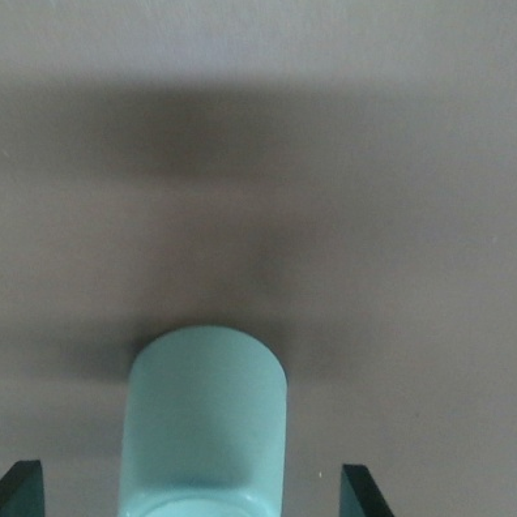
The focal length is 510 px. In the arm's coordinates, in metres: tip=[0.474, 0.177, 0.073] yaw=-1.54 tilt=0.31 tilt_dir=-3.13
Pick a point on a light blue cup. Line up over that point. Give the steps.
Light blue cup: pixel (205, 410)
Going straight down, the gripper lands at: (197, 468)
Offset right in the picture ≈ 0.001 m
Offset up in the picture ≈ 0.003 m
Picture right, in the arm's axes = (cos(yaw), sin(yaw)) = (cos(-1.54), sin(-1.54)) = (0.031, -1.000)
Picture up, in the arm's axes = (-sin(yaw), cos(yaw)) = (1.000, 0.031)
Move = offset right × picture right + offset up × picture up = 0.001 × (0.031, -1.000) + 0.003 × (1.000, 0.031) = (0.003, -0.001) m
Goal = tip + move = (0.474, 0.177) + (0.003, -0.001) = (0.477, 0.176) m
Distance to move = √(0.003² + (-0.001)²) = 0.003 m
Lined up before moving (within 0.02 m)? 0.003 < 0.02, so yes
